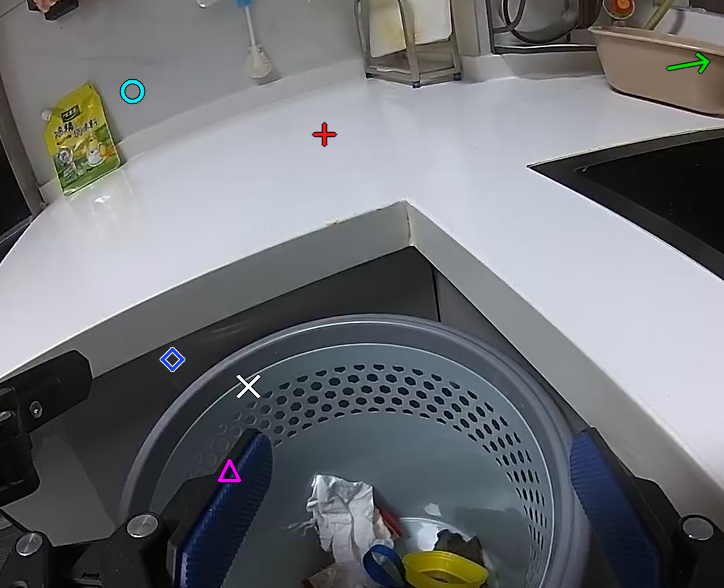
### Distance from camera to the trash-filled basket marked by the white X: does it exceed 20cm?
yes

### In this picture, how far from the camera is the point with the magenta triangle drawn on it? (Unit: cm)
9.3cm

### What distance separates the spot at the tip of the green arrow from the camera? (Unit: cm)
31.9cm

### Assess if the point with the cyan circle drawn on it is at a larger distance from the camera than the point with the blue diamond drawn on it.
yes

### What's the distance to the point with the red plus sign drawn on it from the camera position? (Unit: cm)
46.5cm

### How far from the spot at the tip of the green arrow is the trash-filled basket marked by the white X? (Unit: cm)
55.7cm

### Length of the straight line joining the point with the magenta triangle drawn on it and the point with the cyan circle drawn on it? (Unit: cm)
79.8cm

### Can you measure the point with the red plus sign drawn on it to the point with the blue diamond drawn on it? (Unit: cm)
29.5cm

